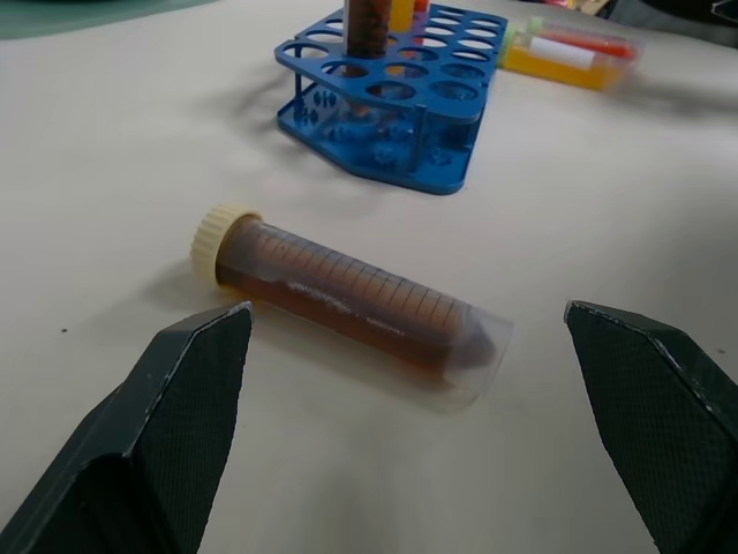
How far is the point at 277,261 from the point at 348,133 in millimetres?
146

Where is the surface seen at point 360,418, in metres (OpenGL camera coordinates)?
(-0.003, -0.046, -0.148)

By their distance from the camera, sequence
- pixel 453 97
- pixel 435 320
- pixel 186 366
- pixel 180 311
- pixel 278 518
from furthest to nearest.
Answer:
pixel 453 97 > pixel 180 311 > pixel 435 320 > pixel 278 518 > pixel 186 366

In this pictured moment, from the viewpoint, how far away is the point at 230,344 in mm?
89

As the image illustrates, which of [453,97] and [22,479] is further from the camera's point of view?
[453,97]

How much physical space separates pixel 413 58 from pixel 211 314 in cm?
25.4

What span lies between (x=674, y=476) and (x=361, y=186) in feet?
0.690

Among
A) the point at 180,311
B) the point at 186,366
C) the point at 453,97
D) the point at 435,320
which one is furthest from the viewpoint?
the point at 453,97

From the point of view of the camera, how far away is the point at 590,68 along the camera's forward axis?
16.13 inches

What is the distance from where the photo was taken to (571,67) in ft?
1.352

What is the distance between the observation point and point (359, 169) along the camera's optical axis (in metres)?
0.256

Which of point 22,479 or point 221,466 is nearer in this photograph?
point 221,466

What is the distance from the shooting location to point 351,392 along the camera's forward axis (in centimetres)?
15.5

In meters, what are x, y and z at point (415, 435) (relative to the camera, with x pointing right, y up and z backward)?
(0.014, -0.050, -0.145)

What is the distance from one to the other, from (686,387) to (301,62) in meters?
0.254

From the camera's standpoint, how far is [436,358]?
148mm

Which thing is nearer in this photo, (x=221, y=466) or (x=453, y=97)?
(x=221, y=466)

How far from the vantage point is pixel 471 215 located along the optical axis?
9.57 inches

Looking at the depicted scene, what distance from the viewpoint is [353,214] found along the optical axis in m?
0.234

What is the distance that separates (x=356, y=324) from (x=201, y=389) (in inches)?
3.38

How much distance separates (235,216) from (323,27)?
20.5 centimetres

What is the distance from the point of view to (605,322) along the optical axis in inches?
3.34

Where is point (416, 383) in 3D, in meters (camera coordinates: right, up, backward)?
(0.016, -0.037, -0.160)
